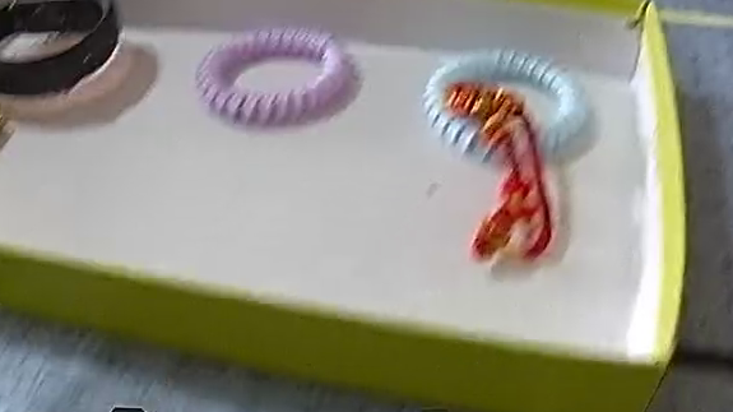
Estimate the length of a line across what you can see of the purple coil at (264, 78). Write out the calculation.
Actual size ≈ 5.3 cm
Edge pixels: (198, 87), (355, 67)
Size in pixels = √((355 - 198)² + (87 - 67)²) = 158 px
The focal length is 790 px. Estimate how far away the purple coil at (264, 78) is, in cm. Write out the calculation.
Depth = focal length · actual size / size in pixels = 790 · 5.3 / 158 = 26.5 cm
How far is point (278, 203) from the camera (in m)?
0.230
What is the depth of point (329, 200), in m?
0.227
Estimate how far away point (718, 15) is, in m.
0.275
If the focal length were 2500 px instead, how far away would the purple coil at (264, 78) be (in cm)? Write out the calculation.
Depth = focal length · actual size / size in pixels = 2500 · 5.3 / 158 = 83.9 cm
